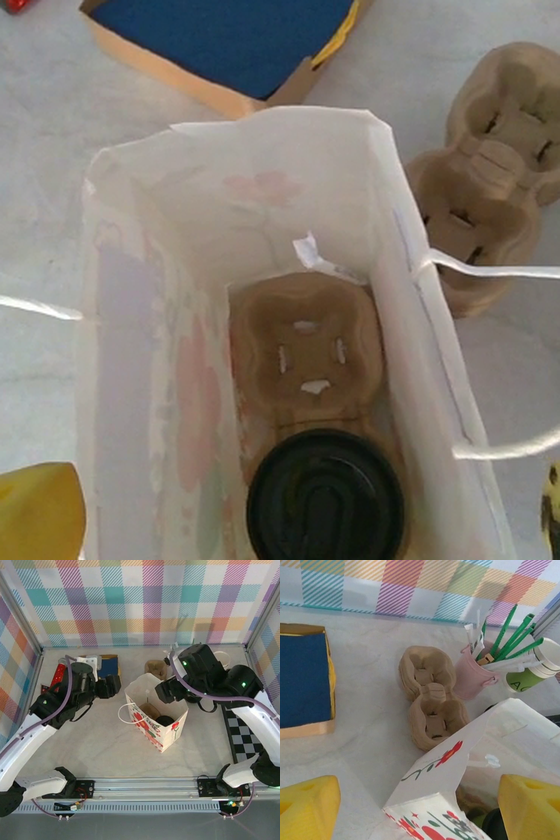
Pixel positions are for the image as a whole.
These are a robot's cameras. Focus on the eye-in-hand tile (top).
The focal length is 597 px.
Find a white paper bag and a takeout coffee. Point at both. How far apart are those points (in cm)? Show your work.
White paper bag: at (279, 206), depth: about 32.1 cm
Takeout coffee: at (326, 512), depth: about 32.1 cm
Offset across the image: about 16.7 cm
Depth offset = 32.1 - 32.1 = 0.0 cm
Total distance = sqrt(offset across the image^2 + depth offset^2) = sqrt(16.7^2 + 0.0^2) = 16.7 cm
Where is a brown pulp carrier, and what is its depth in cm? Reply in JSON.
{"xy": [306, 334], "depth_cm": 47.8}
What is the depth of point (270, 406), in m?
0.426
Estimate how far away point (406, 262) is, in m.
0.233
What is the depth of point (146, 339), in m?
0.262
